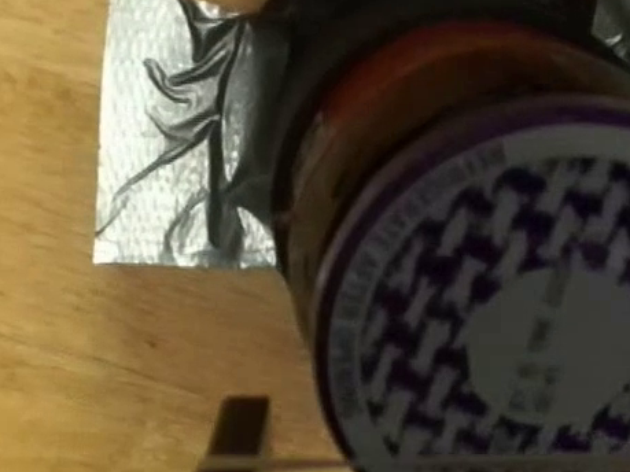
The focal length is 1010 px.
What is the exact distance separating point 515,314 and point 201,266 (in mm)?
145

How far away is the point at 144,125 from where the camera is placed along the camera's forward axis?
0.26 m

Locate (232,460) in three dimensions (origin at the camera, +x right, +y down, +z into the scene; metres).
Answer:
(-0.011, 0.030, 0.133)

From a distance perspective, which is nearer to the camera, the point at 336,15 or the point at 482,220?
the point at 482,220

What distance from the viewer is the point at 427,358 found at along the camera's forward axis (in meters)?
0.14

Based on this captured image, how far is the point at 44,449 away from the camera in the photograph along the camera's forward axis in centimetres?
28.7

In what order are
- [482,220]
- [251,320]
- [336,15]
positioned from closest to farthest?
[482,220], [336,15], [251,320]

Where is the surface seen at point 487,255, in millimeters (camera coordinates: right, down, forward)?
(23, 3, 134)

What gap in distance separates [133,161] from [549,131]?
153 millimetres

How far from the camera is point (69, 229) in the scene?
26.7 centimetres

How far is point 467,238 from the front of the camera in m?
0.13

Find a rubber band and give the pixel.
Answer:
(567, 463)

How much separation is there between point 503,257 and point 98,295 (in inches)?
6.39

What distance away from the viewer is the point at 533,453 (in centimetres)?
14.4

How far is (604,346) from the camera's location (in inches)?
5.47

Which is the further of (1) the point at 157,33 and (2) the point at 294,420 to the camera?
(2) the point at 294,420

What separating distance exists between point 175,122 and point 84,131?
0.02m

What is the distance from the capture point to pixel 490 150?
0.13 meters
